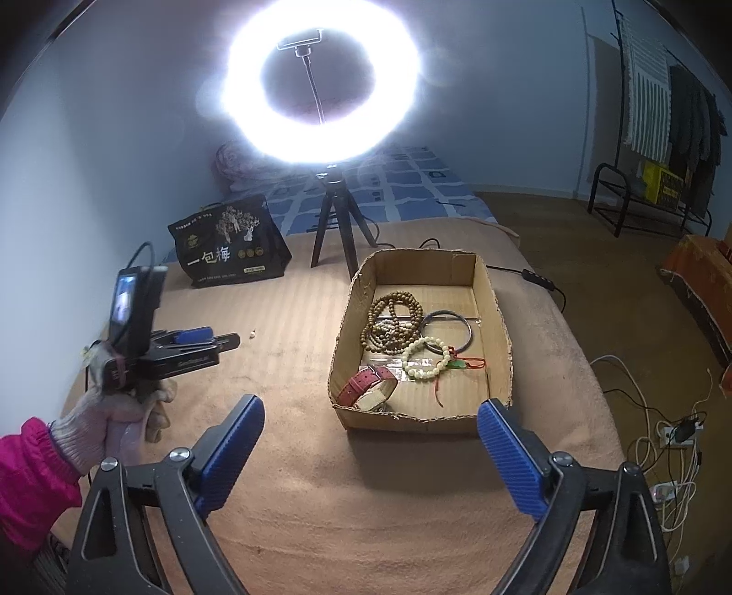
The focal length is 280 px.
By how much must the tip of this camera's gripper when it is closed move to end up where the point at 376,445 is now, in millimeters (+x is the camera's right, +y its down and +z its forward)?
(7, 96, 144)

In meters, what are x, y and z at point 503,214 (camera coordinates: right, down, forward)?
(0.736, -0.567, 1.341)

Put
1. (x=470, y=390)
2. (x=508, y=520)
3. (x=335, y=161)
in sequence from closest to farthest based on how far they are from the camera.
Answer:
(x=508, y=520) < (x=470, y=390) < (x=335, y=161)

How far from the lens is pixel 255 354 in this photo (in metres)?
0.384

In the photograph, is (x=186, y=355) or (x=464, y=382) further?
(x=464, y=382)

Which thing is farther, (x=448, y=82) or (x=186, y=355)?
(x=448, y=82)

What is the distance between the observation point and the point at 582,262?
0.992 meters

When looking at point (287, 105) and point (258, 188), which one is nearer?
point (287, 105)

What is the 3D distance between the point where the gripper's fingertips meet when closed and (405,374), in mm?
202

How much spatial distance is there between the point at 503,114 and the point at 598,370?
4.913 ft

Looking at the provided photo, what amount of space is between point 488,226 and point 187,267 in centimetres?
67.7

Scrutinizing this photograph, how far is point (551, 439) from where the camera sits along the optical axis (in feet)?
0.794

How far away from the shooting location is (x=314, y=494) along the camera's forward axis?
0.239m

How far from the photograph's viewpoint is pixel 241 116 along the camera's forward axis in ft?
1.020

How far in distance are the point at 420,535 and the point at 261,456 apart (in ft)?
0.620

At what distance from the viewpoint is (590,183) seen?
139.7cm

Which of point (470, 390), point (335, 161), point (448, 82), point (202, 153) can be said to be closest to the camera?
point (470, 390)

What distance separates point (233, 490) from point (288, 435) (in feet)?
0.313

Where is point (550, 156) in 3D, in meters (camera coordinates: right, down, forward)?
(1.204, -1.069, 1.347)

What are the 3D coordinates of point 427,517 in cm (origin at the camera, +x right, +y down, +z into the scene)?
(5.6, 18.7, 21.2)

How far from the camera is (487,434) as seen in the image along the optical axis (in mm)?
100

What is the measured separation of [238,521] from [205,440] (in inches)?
9.30

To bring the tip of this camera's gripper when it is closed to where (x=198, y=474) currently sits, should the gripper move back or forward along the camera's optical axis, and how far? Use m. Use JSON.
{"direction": "back", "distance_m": 0.067}

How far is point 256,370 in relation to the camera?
362mm

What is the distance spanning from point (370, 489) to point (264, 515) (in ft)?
0.380

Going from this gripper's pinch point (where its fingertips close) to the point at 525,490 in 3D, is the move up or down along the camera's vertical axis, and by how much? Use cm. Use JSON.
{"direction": "down", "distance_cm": 1.8}

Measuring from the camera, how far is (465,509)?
0.693 feet
